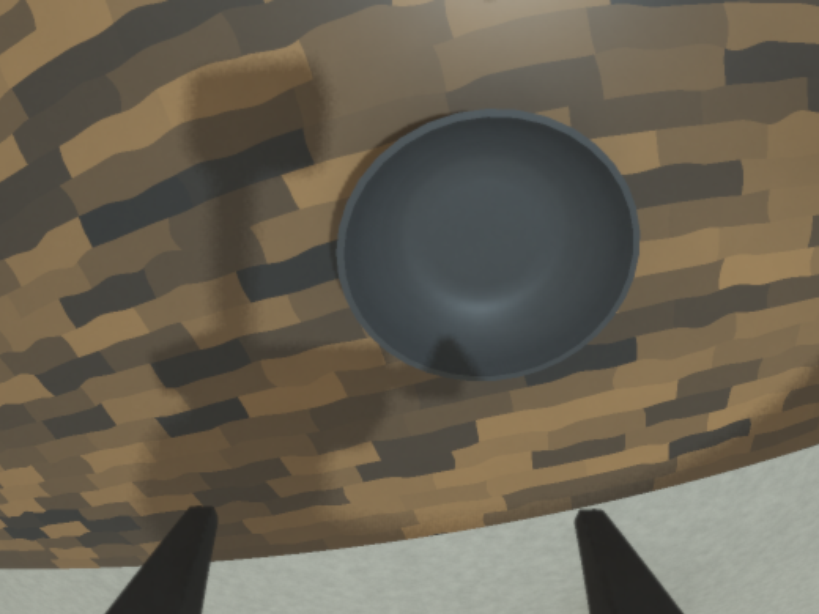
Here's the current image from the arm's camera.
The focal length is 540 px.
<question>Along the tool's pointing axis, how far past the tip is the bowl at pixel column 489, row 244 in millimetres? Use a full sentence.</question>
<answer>Depth-wise, along the approach, the bowl at pixel column 489, row 244 lies in front of the fingers by 145mm.</answer>
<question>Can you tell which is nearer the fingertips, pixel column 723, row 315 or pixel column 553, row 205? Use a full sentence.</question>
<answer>Comparing pixel column 723, row 315 with pixel column 553, row 205, the fingertips are nearer to pixel column 553, row 205.</answer>
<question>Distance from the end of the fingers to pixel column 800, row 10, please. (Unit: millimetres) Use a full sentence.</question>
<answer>The straight-line distance between the gripper tips and pixel column 800, row 10 is 263mm.</answer>
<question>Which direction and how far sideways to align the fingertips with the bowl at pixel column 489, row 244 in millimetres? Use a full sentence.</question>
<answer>Measured left/right from the fingertips, the bowl at pixel column 489, row 244 sits 40mm to the right.</answer>
